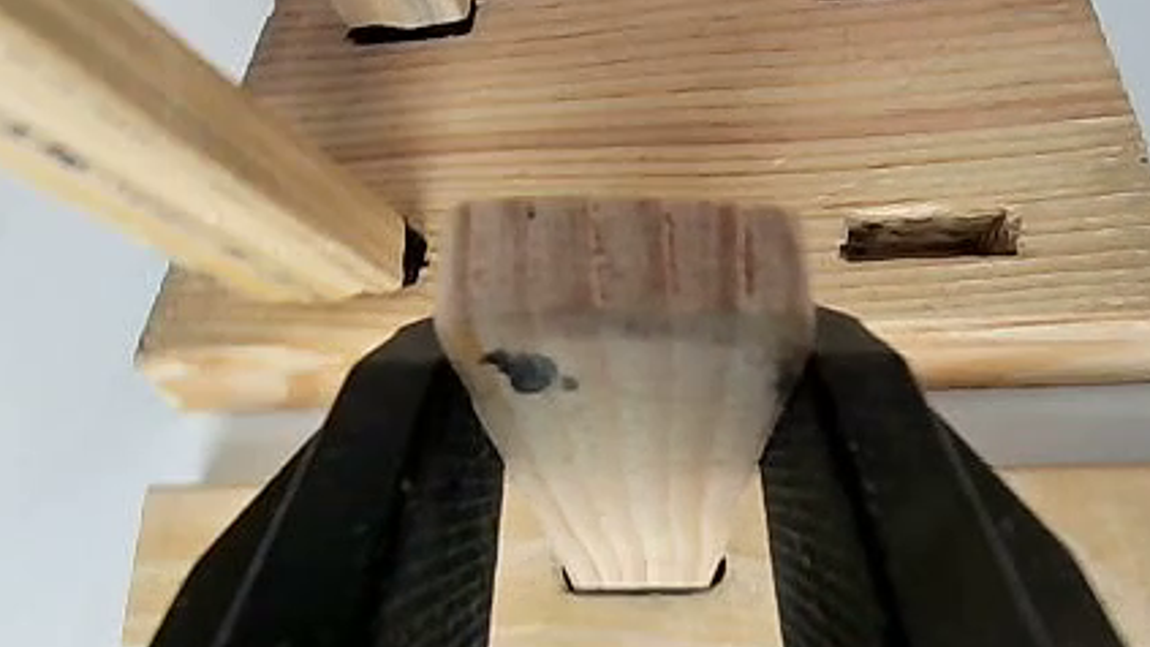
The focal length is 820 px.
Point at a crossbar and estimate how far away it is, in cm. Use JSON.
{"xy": [632, 349], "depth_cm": 7.1}
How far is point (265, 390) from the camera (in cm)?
18.4
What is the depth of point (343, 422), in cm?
7.0
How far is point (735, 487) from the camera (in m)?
0.098
